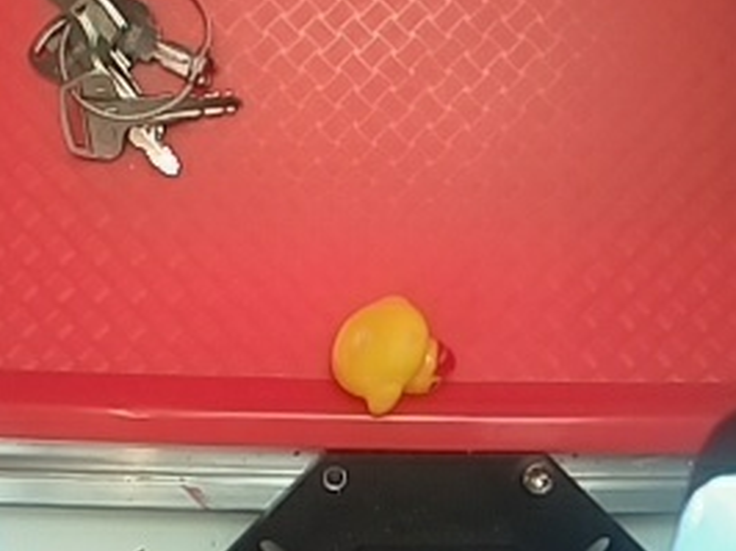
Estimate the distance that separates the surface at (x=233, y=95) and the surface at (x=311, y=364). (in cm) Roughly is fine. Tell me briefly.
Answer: Between the surface at (x=233, y=95) and the surface at (x=311, y=364), the distance is 9 centimetres.
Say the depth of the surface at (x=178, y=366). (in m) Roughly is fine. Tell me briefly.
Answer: The range from the camera to the surface at (x=178, y=366) is 0.29 metres.
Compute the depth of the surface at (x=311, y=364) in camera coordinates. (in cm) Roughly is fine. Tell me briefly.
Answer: Looking through the camera, the surface at (x=311, y=364) is about 29 centimetres away.
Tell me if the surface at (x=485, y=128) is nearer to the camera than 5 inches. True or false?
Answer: false
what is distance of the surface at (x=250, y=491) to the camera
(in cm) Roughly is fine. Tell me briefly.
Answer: The depth of the surface at (x=250, y=491) is 29 centimetres.
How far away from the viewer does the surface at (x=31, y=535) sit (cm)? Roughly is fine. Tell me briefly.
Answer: The depth of the surface at (x=31, y=535) is 29 centimetres.
